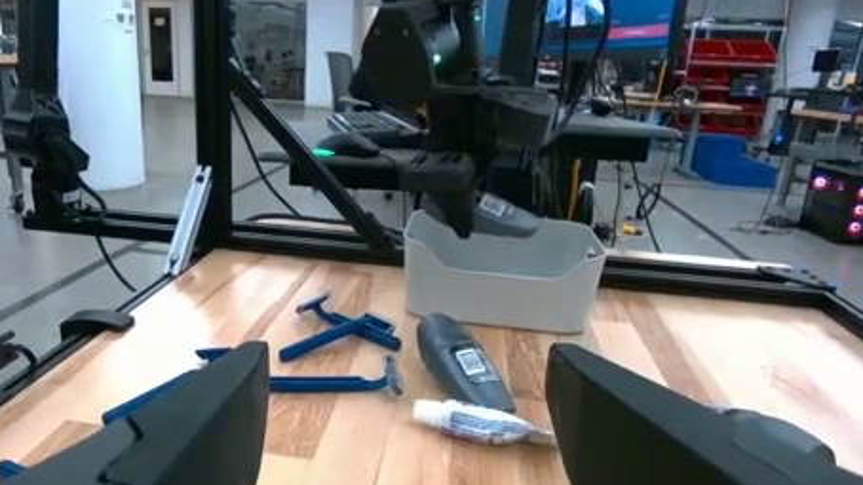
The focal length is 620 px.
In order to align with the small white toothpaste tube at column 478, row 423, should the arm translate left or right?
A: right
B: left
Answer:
A
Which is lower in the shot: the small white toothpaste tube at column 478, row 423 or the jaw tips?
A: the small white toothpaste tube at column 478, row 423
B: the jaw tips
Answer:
A
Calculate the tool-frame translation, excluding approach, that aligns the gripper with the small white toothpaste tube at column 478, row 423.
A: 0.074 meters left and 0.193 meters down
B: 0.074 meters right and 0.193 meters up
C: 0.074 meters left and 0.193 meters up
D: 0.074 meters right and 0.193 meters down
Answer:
D
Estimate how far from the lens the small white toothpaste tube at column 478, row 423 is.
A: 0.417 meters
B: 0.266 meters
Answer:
A
